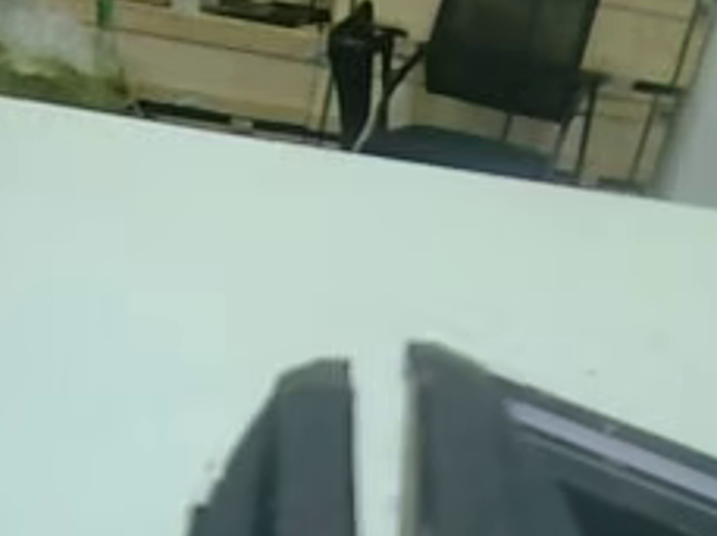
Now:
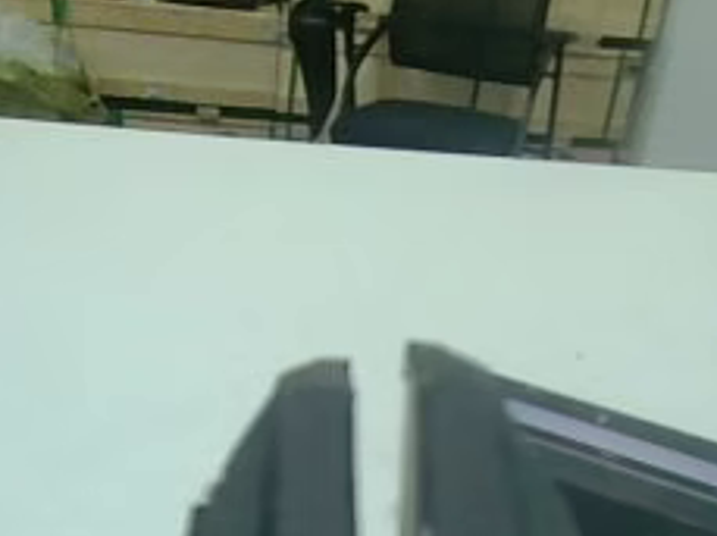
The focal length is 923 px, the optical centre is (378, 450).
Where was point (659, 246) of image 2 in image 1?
[678, 275]
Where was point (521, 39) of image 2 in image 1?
[556, 76]
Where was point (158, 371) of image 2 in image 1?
[171, 350]
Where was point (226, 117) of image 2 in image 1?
[259, 130]
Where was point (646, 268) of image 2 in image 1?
[665, 294]
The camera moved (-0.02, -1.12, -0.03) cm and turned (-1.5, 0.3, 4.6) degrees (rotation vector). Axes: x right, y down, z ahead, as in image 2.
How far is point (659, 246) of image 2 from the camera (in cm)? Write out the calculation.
Same point in image 1: (678, 275)
Lens distortion: small
Without the rotation = (678, 275) rotated by (1.5, -0.3, -4.6) degrees = (658, 227)
Disparity in y = 227 - 246 = -19 px
Pixels from centre = 227 - 450 = -223 px
Depth = (focal length * move down - pixels from centre * move ahead) / disparity = (923 * (-1.12) - (-223) * (-0.03)) / (-19) = (-1033.76 - 6.69) / (-19) = -1040.45 / (-19) = 54.8 cm
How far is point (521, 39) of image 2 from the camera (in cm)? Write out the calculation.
Same point in image 1: (556, 76)
Lens distortion: small
Without the rotation = (556, 76) rotated by (1.5, -0.3, -4.6) degrees = (521, 35)
Disparity in y = 35 - 39 = -4 px, too small to triangulate
Estimated depth ~ 257.9 cm
